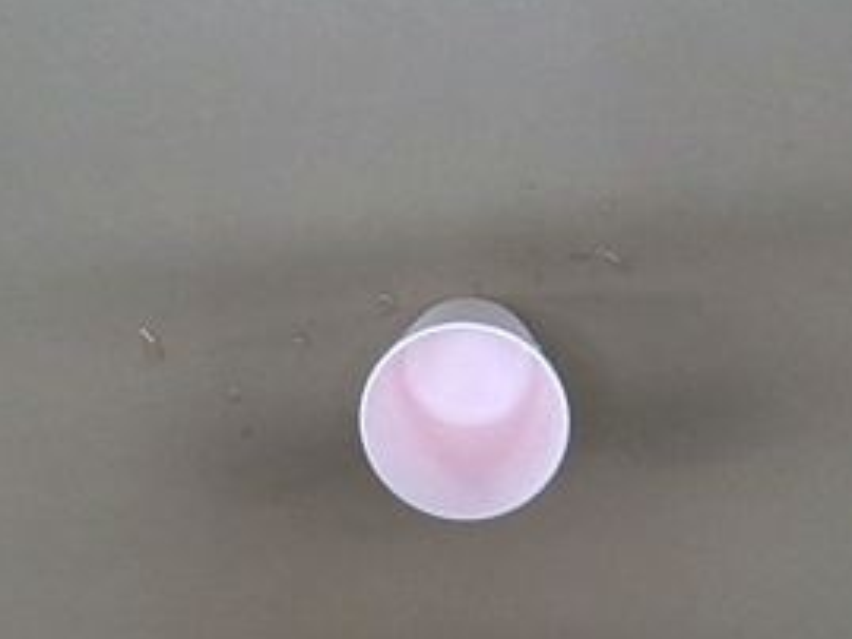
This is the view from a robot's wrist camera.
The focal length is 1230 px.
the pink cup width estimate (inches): 3.2
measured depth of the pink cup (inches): 21.0
